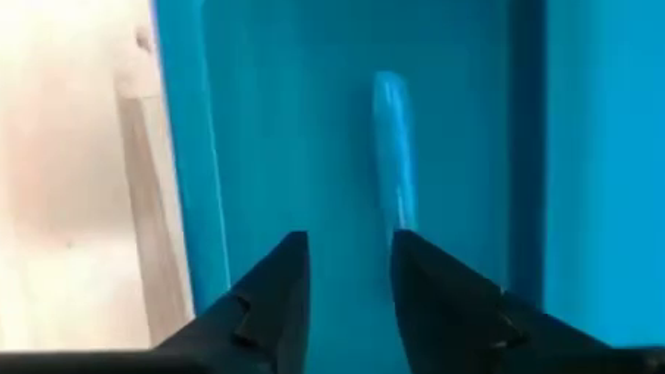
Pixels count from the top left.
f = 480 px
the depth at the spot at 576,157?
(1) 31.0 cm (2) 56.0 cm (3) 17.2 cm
(3)
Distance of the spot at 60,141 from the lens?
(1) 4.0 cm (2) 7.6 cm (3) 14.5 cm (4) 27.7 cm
(3)
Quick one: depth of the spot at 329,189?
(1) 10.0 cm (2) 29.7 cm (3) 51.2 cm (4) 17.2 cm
(4)
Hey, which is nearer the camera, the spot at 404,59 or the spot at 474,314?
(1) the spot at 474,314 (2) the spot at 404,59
(1)
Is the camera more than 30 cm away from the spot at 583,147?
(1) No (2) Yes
(1)
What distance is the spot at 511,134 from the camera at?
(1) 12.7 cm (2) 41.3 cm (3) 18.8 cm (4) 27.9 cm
(3)
